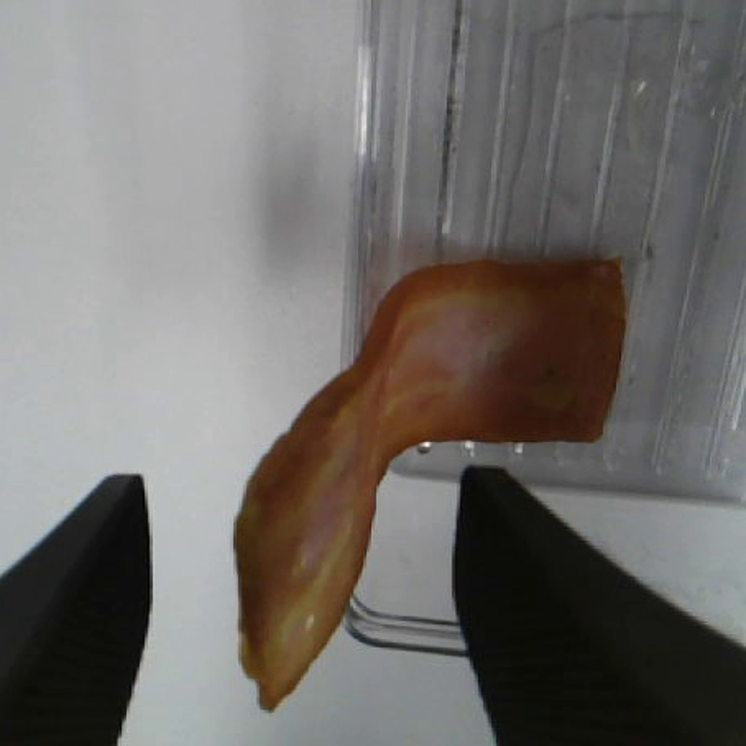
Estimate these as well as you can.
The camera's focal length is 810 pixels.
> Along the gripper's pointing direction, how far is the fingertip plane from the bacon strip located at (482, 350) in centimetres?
roughly 6.4cm
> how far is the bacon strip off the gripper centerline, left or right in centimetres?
right by 4.2cm
